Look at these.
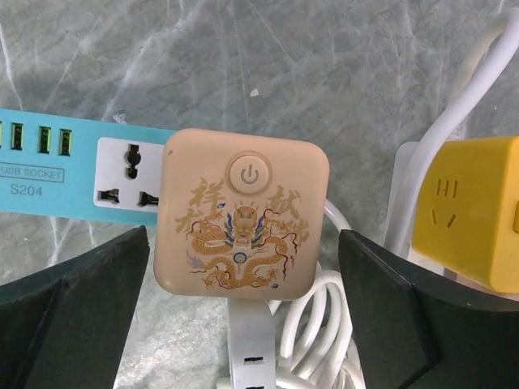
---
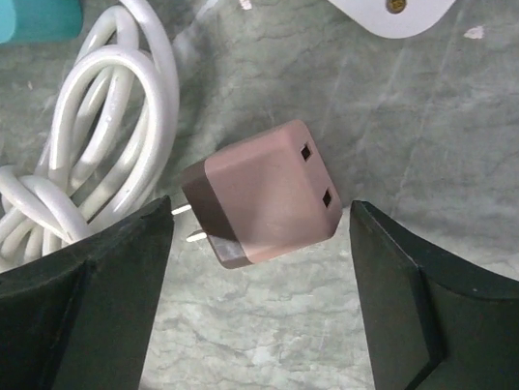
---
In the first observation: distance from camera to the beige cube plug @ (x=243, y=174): 11.4 cm.
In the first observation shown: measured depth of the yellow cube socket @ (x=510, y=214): 12.7 cm.
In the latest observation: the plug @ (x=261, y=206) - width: 4.8 cm.
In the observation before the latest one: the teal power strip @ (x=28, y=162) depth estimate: 16.5 cm.
